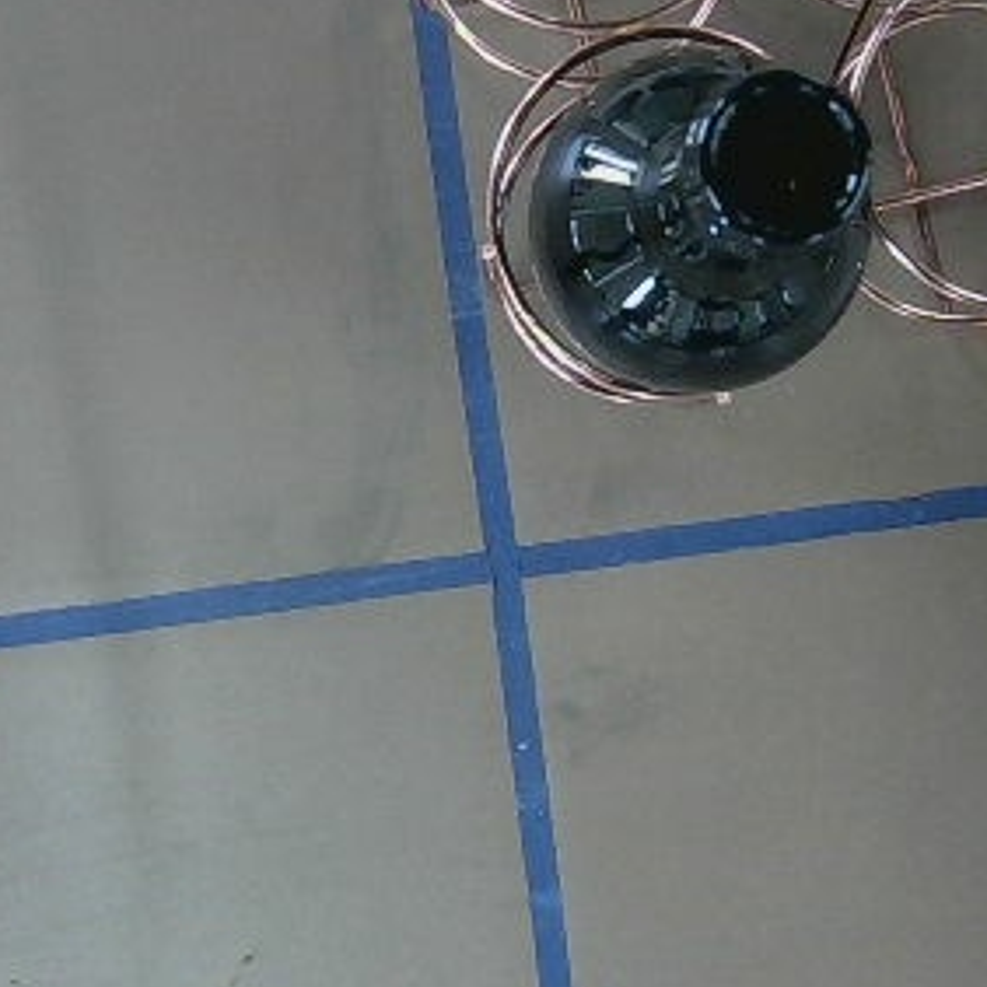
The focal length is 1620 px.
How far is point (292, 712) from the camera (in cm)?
49.6
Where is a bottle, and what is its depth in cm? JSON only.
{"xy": [705, 183], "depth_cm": 24.1}
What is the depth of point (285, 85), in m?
0.49
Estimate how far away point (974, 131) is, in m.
0.49
